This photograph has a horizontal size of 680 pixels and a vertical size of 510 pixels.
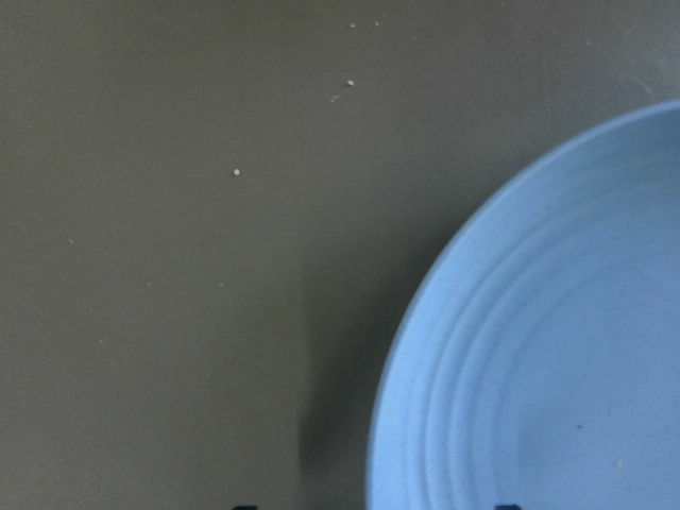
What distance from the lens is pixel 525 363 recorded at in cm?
16.9

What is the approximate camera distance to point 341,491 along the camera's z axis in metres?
0.172

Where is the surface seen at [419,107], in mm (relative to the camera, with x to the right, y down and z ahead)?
(27, -52, 170)

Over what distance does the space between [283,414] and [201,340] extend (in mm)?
38

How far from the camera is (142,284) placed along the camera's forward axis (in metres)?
0.168

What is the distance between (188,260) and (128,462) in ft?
0.237

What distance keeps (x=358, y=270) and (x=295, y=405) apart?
0.051 metres

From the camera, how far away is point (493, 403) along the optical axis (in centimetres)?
16.8

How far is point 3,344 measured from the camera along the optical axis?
16.7cm

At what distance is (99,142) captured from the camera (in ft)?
0.547

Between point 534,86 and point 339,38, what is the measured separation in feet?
0.229

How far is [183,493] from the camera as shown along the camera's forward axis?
0.556ft

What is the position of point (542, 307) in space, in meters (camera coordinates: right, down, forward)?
(0.069, 0.017, 0.168)

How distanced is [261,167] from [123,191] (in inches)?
1.86

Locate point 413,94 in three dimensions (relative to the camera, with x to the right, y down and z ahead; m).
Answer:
(0.025, -0.056, 0.170)

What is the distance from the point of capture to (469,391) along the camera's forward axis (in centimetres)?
16.6

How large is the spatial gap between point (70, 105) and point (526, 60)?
0.514 ft

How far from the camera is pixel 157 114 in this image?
0.549 ft
